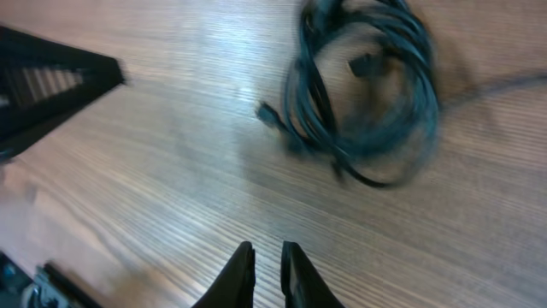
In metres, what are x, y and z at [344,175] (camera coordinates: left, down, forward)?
(-0.065, 0.020, 0.243)

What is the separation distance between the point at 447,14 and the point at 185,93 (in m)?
0.262

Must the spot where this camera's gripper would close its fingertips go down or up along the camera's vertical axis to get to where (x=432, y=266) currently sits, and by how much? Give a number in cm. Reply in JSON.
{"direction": "down", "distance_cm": 5.4}

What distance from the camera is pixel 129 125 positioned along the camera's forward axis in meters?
0.372

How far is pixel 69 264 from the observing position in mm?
455

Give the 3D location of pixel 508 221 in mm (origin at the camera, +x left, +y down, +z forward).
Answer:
(-167, 48, 193)

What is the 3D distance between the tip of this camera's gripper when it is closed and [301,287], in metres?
0.033

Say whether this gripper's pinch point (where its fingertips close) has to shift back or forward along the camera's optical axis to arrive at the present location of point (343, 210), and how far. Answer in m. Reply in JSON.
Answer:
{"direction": "forward", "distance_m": 0.150}

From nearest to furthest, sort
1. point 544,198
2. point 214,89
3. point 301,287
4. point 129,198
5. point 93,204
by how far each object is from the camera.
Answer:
point 301,287 < point 544,198 < point 214,89 < point 129,198 < point 93,204

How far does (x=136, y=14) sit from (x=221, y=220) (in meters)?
0.286

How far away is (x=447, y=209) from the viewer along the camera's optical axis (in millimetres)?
209

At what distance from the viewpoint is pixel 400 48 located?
21.8 cm

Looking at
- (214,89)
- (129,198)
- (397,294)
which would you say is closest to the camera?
(397,294)

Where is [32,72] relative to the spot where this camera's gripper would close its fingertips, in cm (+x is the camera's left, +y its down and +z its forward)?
(12.3, -7.7, 4.7)

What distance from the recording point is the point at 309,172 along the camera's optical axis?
0.846 feet

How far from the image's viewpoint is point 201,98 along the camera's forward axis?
314 mm

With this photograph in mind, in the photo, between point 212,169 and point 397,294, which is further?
point 212,169

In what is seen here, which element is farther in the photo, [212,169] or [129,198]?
[129,198]

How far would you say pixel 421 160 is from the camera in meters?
0.216

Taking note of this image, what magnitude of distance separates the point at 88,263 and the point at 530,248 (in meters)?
0.533

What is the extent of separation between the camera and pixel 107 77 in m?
0.162

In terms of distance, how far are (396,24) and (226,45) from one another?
16.6cm

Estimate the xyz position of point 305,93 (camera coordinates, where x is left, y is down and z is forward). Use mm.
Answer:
(-32, -55, 256)

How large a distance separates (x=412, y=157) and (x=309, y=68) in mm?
116

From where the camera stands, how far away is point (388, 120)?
225 mm

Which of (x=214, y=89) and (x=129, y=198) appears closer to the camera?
(x=214, y=89)

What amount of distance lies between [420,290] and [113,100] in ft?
1.378
